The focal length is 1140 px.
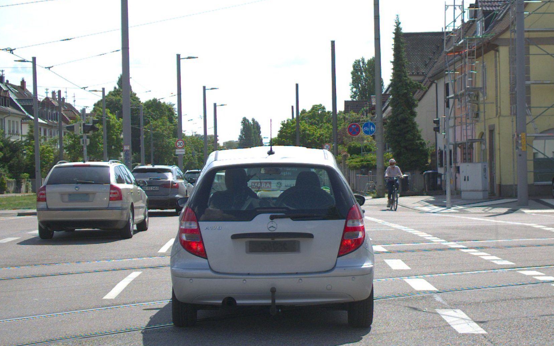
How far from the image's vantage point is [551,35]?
4435 cm

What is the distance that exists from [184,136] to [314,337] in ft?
207

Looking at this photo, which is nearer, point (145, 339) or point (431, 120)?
point (145, 339)

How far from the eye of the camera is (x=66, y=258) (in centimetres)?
1762

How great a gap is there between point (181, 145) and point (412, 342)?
208ft

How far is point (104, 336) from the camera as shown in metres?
9.61

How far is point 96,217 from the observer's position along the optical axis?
20188 mm

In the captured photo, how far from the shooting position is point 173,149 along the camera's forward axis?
72.5m

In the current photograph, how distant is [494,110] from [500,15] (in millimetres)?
6348

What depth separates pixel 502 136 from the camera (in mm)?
46878

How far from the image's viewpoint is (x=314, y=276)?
29.7 feet

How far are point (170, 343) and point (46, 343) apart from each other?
3.34 feet

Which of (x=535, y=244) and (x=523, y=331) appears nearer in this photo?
(x=523, y=331)

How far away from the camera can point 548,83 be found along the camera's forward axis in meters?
44.0

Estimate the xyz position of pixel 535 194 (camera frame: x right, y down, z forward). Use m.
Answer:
(8.88, 0.74, 39.18)

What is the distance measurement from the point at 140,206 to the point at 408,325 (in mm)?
11834

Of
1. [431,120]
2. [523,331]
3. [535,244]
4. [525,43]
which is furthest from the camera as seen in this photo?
[431,120]

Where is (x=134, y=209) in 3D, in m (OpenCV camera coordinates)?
(-2.57, 0.66, 20.63)

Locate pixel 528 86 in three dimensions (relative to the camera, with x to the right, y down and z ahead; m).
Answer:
(8.63, -2.94, 39.23)

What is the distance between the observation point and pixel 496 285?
44.7 ft

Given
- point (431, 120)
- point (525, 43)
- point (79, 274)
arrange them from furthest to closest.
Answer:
point (431, 120)
point (525, 43)
point (79, 274)

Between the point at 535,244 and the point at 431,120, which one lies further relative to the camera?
the point at 431,120

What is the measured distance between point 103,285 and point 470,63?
4111 cm
